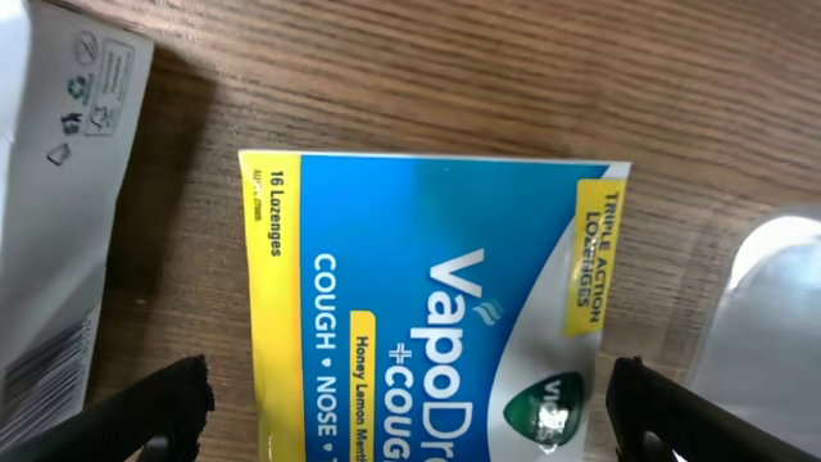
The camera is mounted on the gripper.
<question>Looking down the gripper's axis, how far ahead of the tips is the blue-and-yellow cardboard lozenge box seen at [431, 257]? Answer in millimeters.</question>
<answer>5 millimeters</answer>
<question>i need the depth for the white Hansaplast box seen at [75, 62]
Answer in millimeters.</question>
<answer>75 millimeters</answer>
<question>Looking at the gripper, is the white Hansaplast box seen at [75, 62] off to its left or its right?</question>
<answer>left</answer>
<question>how far sideways is the blue-and-yellow cardboard lozenge box seen at [431, 257] from the tool tip
Answer in millimeters.</question>
<answer>right: 5 millimeters</answer>
<question>Is moving up or moving down in the wrist cam view what aims the gripper at the blue-and-yellow cardboard lozenge box seen at [431, 257]?</question>
<answer>up</answer>
